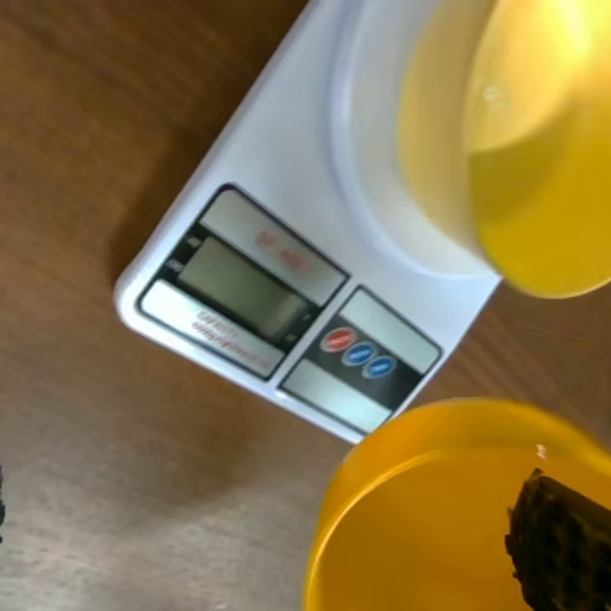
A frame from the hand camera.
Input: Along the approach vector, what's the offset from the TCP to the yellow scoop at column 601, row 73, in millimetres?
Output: 156 millimetres
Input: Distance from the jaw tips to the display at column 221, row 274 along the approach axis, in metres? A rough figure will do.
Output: 0.11 metres
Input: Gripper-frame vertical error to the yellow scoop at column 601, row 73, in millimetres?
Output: 60 millimetres up
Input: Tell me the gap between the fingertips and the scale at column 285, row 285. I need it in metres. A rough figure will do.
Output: 0.13 metres
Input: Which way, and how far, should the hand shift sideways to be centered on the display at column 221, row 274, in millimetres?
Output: 15 millimetres to the left
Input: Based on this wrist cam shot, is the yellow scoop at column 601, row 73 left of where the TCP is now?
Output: nope
